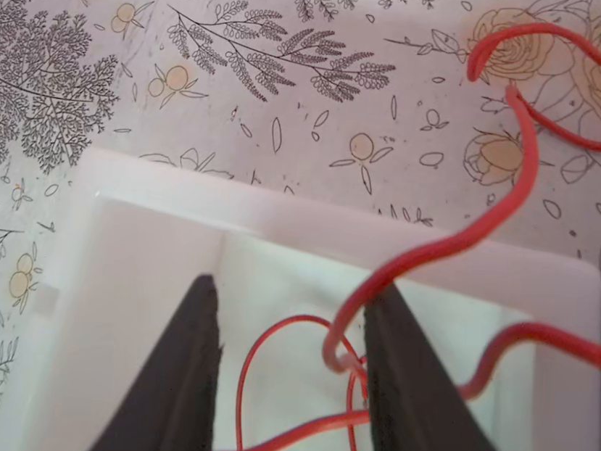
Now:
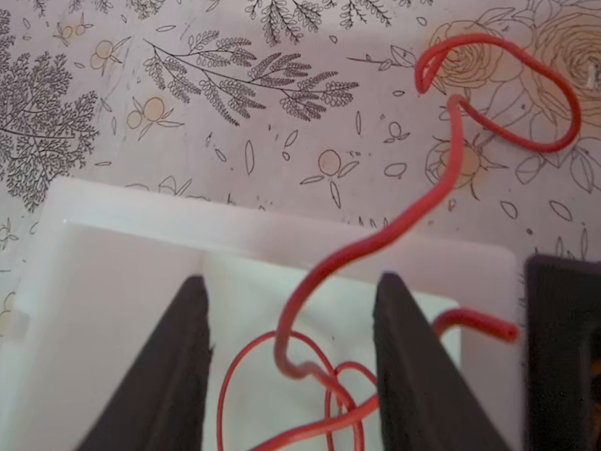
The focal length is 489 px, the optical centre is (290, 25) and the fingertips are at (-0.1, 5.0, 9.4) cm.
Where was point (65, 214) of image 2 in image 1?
[97, 188]
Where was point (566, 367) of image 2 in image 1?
out of view
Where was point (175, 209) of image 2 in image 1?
[204, 189]
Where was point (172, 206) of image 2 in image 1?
[201, 185]
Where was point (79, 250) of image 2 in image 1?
[108, 224]
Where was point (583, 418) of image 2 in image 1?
out of view
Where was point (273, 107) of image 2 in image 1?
[303, 85]
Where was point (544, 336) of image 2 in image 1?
out of view
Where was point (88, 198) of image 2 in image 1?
[120, 172]
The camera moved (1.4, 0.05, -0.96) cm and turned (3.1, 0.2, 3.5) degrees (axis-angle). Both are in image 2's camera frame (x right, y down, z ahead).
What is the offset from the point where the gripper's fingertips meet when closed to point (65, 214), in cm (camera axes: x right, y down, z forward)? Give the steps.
Match in image 1: (97, 188)
Lens distortion: small
Corrected for the turn = (97, 188) rotated by (-3.1, -0.2, -3.5) degrees = (102, 230)
Shift in x = 102 − 65 = 37 px
Pixels from centre = 102 − 290 = -188 px
Depth = (focal length × move right − pixels from centre × move ahead) / shift = (489 × 1.4 − (-188) × (-0.96)) / 37 = (684.6 − 180.48) / 37 = 504.12 / 37 = 13.6 cm
Right of the camera ≈ -6.3 cm
Down from the camera ≈ 4.9 cm
From the fingertips = (right, down, depth) − fingertips = (-6.3, 4.9, 13.6) − (-0.1, 5.0, 9.4) = (-6.2, -0.1, 4.2) cm
Between the fingers? no
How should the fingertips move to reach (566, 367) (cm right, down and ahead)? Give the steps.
Match in image 1: out of view, so can't triangulate
Depth ≈ 8.5 cm
Right of the camera ≈ 4.8 cm
Down from the camera ≈ 5.6 cm
From the fingertips = (right, down, depth) − fingertips = (4.8, 5.6, 8.5) − (-0.1, 5.0, 9.4) = (4.9, 0.6, -0.9) cm
Between the fingers? maybe
